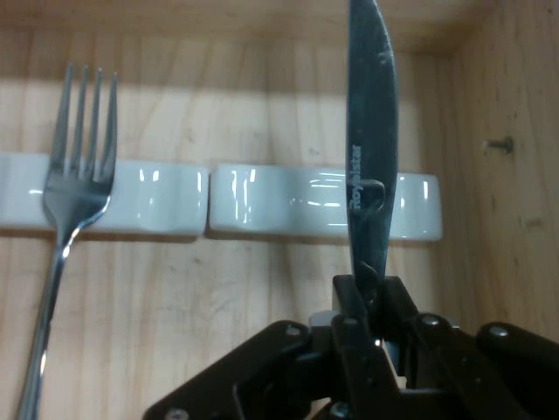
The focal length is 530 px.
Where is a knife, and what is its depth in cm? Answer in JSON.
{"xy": [370, 132], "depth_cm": 16.9}
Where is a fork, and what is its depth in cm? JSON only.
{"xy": [74, 193], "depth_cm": 23.4}
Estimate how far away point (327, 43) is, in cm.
28.4
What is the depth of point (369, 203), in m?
0.172
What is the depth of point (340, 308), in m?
0.154
